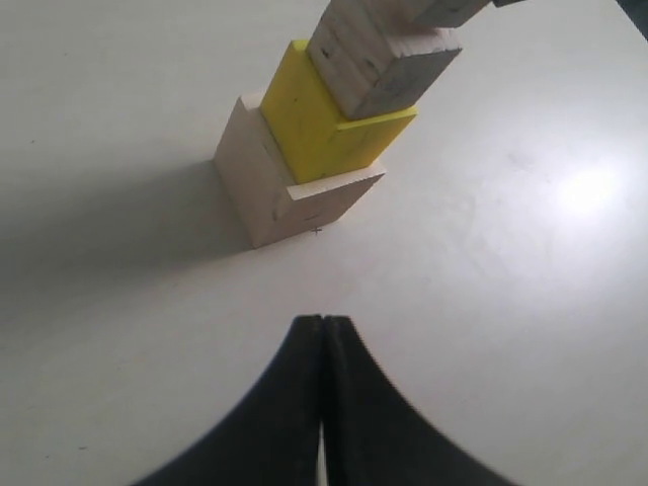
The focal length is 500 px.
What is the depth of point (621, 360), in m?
0.47
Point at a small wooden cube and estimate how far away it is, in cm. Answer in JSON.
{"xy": [277, 208], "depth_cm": 31.9}
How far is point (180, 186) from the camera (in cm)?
36.5
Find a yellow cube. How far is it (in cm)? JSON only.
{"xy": [322, 144], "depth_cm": 27.7}
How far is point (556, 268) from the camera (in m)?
0.49
